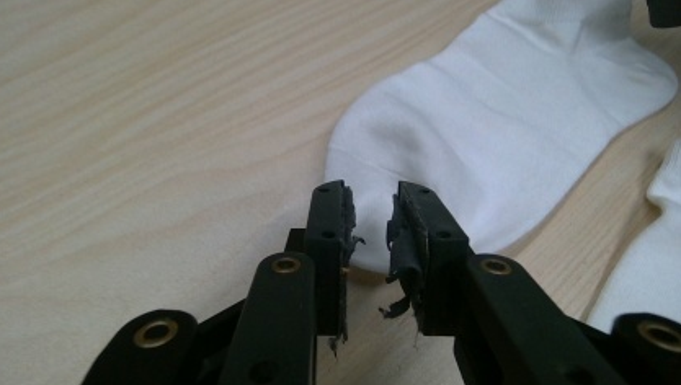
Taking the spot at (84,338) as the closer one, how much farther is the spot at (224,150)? 3.3 cm
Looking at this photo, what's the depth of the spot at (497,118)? 15.3 cm
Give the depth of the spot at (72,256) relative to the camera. 11.1 cm
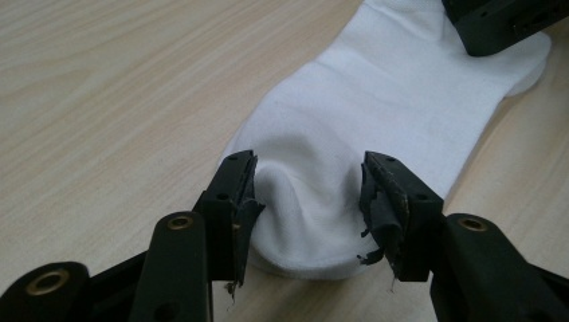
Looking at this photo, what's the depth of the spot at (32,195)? 11.3 cm
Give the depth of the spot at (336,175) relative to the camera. 9.9 cm
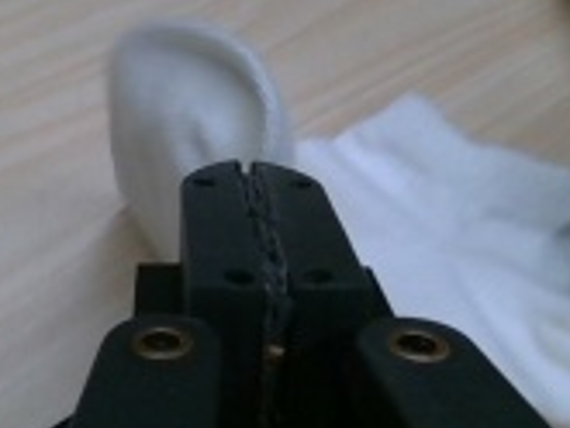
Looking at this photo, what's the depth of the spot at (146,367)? 6.6 cm
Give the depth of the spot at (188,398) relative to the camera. 6.3 cm
